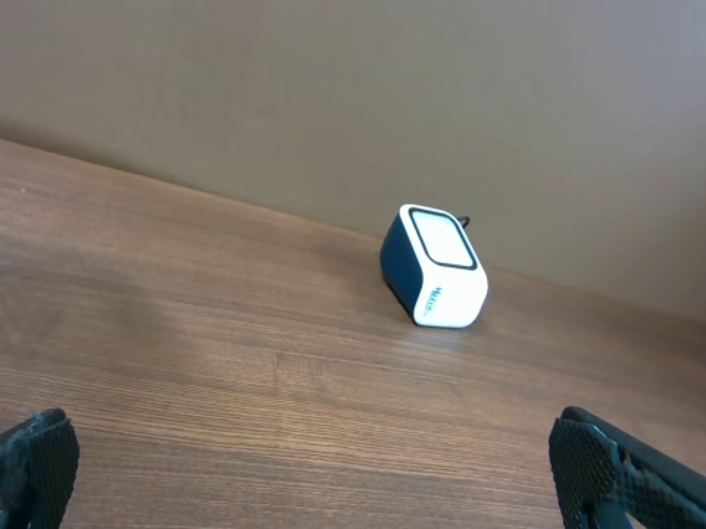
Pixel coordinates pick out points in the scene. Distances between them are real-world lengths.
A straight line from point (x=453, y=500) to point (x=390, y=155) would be 16.4 in long.
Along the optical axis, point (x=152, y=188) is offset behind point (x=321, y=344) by 5.2 in.
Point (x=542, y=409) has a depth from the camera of 18.1 in.
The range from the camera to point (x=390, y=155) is 24.2 in.
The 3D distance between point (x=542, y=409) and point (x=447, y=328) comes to 4.7 in.
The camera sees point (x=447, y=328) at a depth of 20.7 in.
